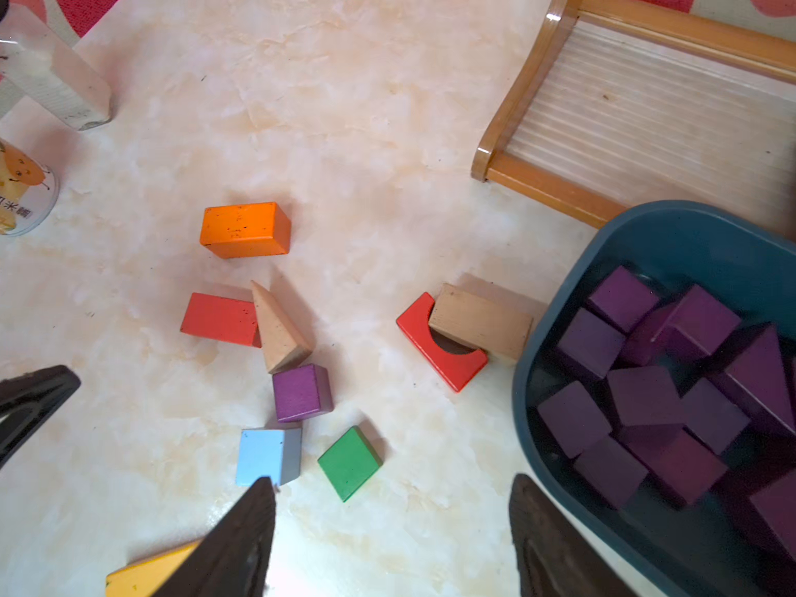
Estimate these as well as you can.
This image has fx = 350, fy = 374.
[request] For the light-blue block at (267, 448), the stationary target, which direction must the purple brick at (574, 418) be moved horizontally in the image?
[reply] left
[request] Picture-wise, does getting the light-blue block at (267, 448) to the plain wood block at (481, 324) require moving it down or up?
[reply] up
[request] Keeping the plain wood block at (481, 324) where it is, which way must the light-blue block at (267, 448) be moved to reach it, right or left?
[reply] right
